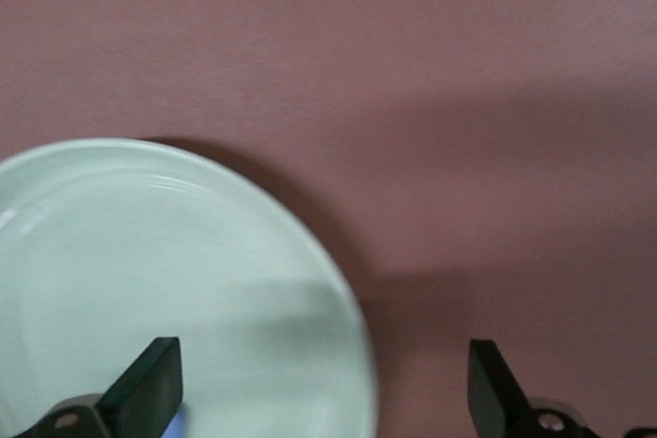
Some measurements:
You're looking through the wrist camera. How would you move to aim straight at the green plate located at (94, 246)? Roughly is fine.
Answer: You'd go 4 inches to the left and 1 inch up.
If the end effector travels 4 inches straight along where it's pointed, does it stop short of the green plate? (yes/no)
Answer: No
